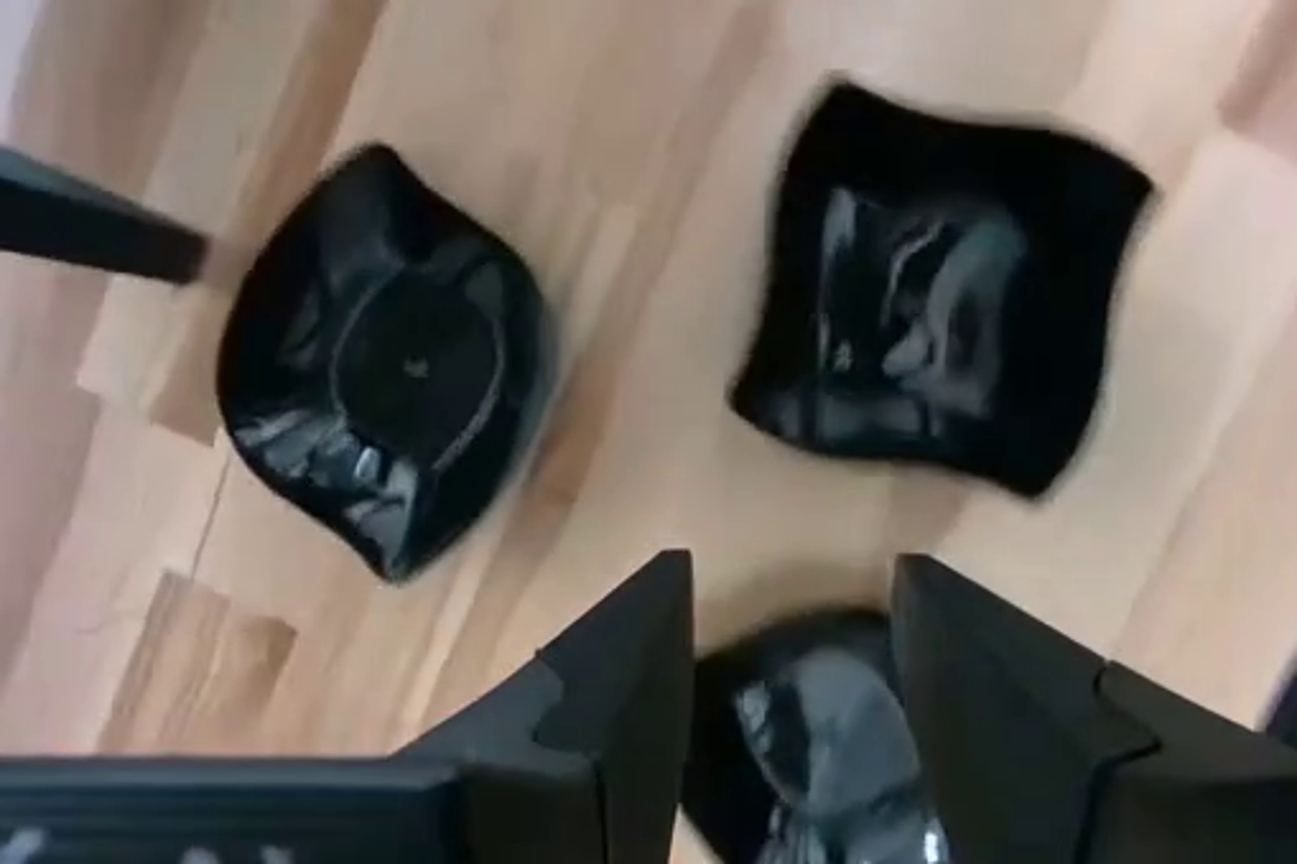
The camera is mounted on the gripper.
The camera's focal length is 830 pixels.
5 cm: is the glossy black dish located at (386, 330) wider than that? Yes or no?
yes
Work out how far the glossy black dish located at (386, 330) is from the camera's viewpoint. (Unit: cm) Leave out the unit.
21.8
